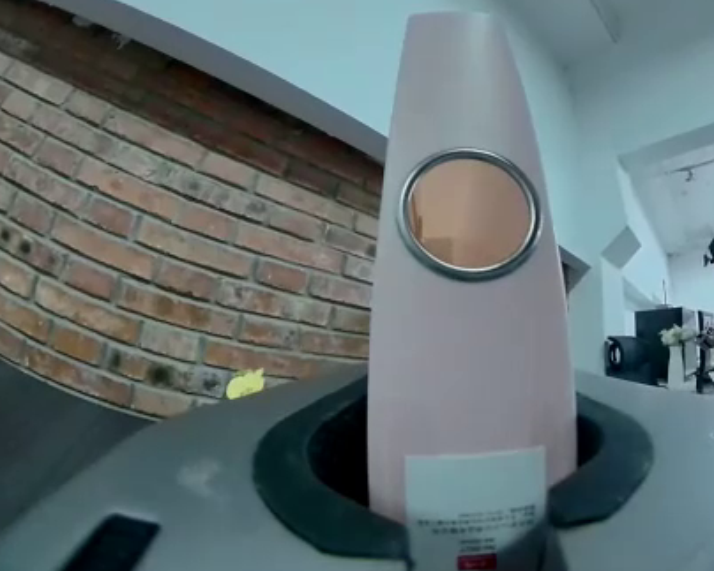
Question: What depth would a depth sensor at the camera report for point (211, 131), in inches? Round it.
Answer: It's 20 inches away.

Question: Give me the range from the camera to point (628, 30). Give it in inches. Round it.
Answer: 26 inches.

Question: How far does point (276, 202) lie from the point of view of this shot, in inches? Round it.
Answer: 23 inches.

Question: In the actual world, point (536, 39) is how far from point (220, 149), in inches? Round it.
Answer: It's about 77 inches.

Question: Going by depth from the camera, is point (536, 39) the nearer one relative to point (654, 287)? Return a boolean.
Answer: True

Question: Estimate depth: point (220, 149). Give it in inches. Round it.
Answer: Around 20 inches.

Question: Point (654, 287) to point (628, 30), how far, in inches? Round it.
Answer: Estimated: 98 inches.

